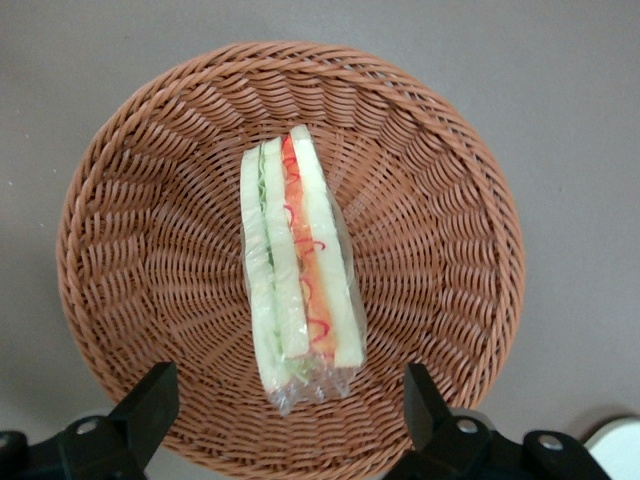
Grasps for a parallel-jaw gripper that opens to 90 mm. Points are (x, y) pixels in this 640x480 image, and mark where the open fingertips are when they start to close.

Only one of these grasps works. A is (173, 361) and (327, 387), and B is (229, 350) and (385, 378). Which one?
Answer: B

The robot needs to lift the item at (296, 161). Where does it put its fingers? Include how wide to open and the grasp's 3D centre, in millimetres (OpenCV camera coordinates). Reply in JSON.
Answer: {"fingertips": [[234, 309], [376, 314]], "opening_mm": 70, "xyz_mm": [-9, 33, 190]}

